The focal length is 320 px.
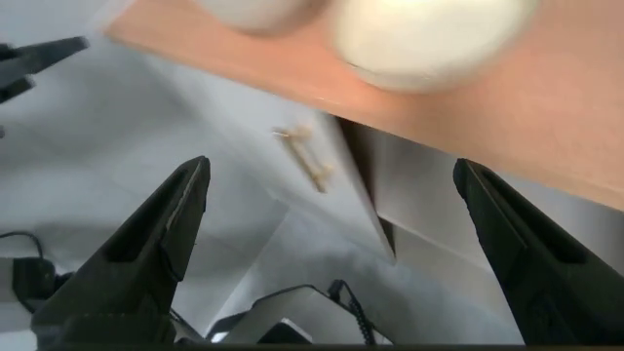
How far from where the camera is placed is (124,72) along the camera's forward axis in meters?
0.62

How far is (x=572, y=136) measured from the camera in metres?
0.20

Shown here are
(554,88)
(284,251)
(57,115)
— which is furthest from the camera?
(284,251)

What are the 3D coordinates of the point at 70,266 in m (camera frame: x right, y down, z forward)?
(-0.532, 0.202, 0.704)

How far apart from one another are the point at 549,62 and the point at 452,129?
0.08m

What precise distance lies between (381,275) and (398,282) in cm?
5.2

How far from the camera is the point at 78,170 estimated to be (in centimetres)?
63.6

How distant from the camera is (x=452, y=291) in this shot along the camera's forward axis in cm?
85.9

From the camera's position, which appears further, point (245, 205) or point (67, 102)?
point (245, 205)

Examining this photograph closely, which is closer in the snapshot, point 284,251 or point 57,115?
point 57,115

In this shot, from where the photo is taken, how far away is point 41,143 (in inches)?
22.80

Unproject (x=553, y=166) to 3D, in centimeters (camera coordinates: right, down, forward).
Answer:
(15.2, -0.6, 19.6)

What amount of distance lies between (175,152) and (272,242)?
52.8 cm

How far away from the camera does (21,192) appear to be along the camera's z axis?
59.0cm

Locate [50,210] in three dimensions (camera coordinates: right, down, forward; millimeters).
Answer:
(-519, 68, 631)

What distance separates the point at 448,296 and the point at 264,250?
61.9cm

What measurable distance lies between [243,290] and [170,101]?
72.7 cm

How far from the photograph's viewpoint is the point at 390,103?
26.2cm

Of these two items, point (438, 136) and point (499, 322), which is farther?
point (499, 322)

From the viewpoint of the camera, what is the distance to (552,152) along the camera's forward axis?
198 millimetres

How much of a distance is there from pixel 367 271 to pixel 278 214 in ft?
1.19

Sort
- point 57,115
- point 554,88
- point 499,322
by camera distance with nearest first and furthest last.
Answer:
point 554,88 < point 57,115 < point 499,322

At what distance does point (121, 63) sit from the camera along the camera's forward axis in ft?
2.01
